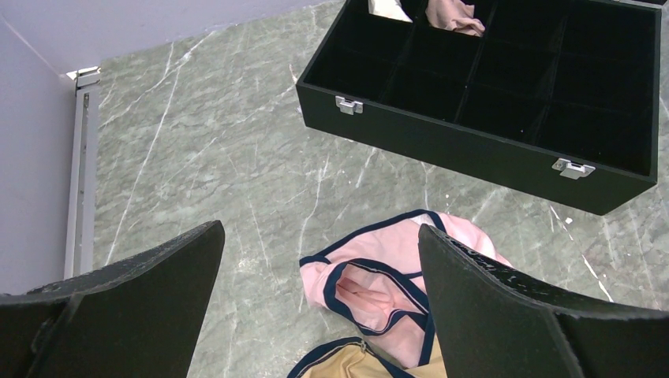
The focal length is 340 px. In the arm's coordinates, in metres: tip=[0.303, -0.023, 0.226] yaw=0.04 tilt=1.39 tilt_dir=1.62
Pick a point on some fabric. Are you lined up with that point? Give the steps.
Fabric: pixel (456, 20)
Where the gripper would land, going straight down: (341, 300)
Gap right in the image: about 0.147 m
Gap up in the image: about 0.339 m
Image right, in the arm's axes = (cos(yaw), sin(yaw)) = (cos(0.04), sin(0.04)) = (0.999, 0.040)
Image up, in the arm's axes = (-sin(yaw), cos(yaw)) = (-0.040, 0.999)
Move = gap right * image right + gap up * image up = 0.147 * (0.999, 0.040) + 0.339 * (-0.040, 0.999) = (0.133, 0.345) m
Goal = tip + move = (0.303, -0.023) + (0.133, 0.345) = (0.436, 0.322) m
Distance to move = sqrt(0.133^2 + 0.345^2) = 0.370 m
Lined up (within 0.02 m)? 0.370 >= 0.02, so no
